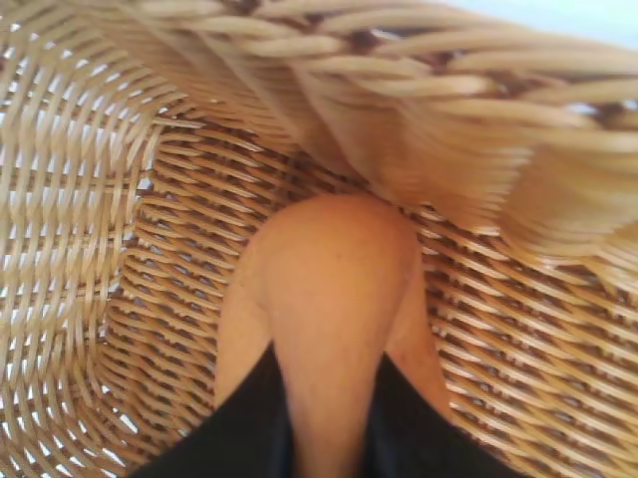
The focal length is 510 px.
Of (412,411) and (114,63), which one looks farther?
(114,63)

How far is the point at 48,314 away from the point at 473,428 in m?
0.15

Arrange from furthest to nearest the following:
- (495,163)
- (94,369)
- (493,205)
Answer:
1. (94,369)
2. (493,205)
3. (495,163)

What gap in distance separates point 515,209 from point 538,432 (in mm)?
75

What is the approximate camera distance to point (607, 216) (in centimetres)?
9.5

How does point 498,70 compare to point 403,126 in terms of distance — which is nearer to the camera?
point 498,70

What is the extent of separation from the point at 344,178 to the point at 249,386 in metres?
0.09

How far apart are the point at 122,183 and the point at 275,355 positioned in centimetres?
11.4

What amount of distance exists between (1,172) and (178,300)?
69mm

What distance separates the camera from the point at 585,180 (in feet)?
0.27

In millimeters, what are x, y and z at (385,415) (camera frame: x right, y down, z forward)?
(10, 29, 80)

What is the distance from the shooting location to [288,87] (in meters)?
0.10

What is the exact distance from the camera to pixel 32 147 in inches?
6.19

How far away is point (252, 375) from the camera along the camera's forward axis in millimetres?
92

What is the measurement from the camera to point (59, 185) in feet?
0.55

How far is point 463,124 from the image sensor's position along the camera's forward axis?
84 millimetres

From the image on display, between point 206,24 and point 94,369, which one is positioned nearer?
point 206,24

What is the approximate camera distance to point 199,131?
179 mm

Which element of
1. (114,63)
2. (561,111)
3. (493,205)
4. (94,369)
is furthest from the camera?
(94,369)

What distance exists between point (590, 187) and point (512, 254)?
0.06 metres

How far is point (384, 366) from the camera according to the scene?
9.7cm

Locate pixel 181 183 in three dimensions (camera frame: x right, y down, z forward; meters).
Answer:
(-0.050, -0.016, 0.184)

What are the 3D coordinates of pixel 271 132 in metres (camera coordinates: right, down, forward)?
(-0.015, -0.029, 0.156)
